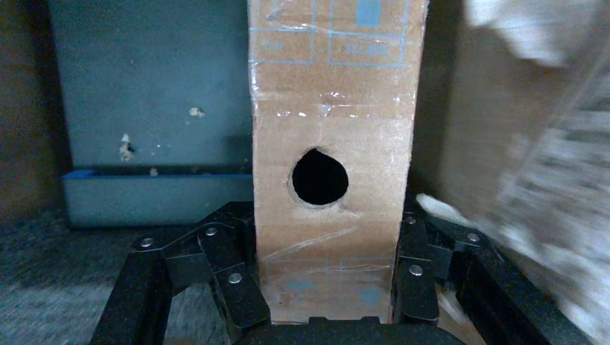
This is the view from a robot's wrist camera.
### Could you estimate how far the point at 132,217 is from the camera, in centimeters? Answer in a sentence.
Seen from the camera, the point at 132,217 lies at a depth of 23.7 centimeters.

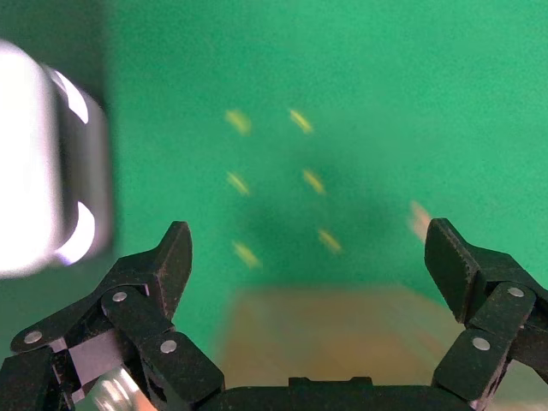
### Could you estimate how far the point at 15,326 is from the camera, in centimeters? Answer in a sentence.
Seen from the camera, the point at 15,326 lies at a depth of 41.4 centimeters.

